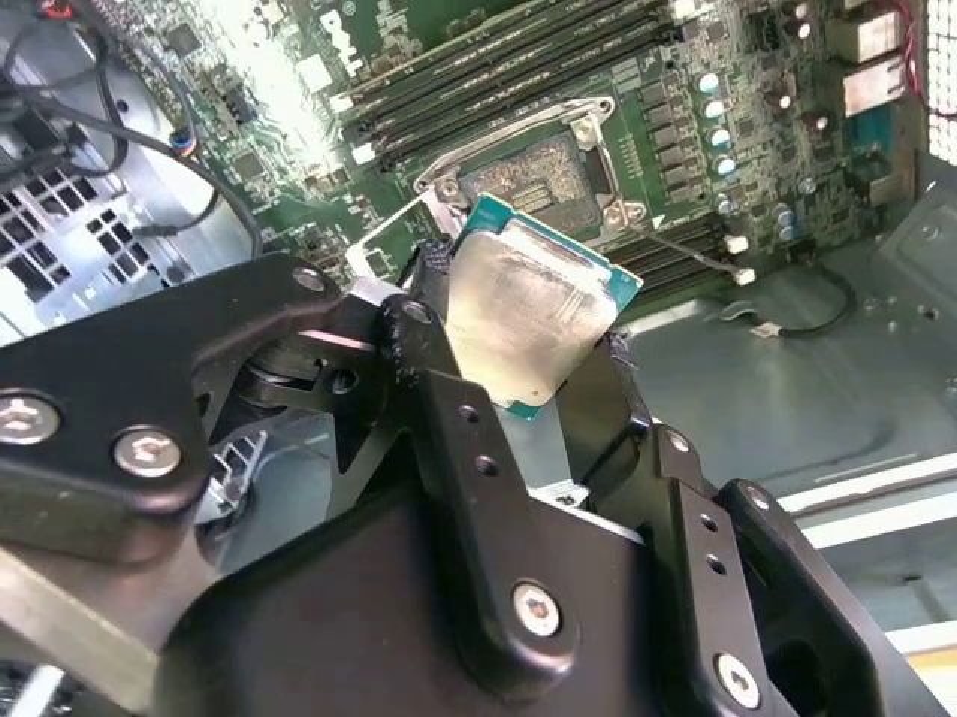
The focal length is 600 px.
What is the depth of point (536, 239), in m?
0.136
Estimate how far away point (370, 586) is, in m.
0.063
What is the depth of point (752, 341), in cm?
29.4
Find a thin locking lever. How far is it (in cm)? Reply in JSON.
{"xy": [699, 256], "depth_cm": 31.2}
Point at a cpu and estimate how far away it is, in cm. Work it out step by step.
Pixel: (527, 317)
Edges: (447, 271), (588, 352)
Size in the image = sqrt((588 - 447)**2 + (352 - 271)**2) = 163 px
Real size ~ 4.1 cm
Depth = focal length * real size / size in the image = 600 * 4.1 / 163 = 15.1 cm
